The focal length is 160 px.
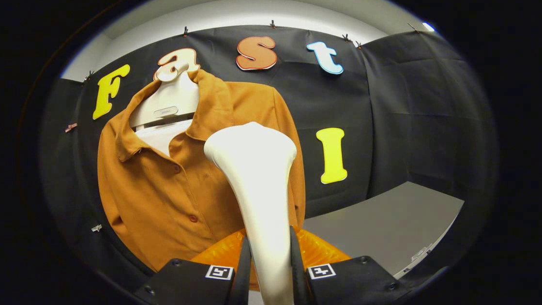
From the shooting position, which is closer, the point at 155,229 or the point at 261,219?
the point at 261,219

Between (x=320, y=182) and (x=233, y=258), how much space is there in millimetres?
787

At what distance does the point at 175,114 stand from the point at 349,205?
1053 mm

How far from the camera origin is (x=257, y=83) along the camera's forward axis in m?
0.665

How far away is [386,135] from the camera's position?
2.697 feet

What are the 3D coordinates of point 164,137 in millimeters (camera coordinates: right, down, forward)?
(-165, -29, 206)

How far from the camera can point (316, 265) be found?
0.229 feet

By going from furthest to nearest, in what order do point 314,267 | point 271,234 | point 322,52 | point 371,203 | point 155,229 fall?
point 322,52 → point 371,203 → point 155,229 → point 271,234 → point 314,267

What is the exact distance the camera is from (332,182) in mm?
826

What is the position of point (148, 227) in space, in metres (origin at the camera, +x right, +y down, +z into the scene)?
(-0.225, 0.152, 0.190)

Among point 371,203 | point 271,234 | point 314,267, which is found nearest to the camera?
point 314,267

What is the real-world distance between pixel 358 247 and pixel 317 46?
1.085m

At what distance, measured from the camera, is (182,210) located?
0.208 metres

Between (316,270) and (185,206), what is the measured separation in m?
0.220

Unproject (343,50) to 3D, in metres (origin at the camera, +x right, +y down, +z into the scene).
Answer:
(0.490, -0.812, 0.770)

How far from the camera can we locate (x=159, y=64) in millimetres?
507

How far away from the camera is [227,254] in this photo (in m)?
0.084

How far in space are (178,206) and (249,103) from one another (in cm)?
22.2

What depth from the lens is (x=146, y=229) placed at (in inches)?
7.39

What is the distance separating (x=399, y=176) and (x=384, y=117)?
44.8 centimetres

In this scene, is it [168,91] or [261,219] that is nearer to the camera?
[261,219]

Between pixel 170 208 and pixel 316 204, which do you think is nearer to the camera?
pixel 170 208

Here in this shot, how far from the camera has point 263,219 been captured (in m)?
0.109
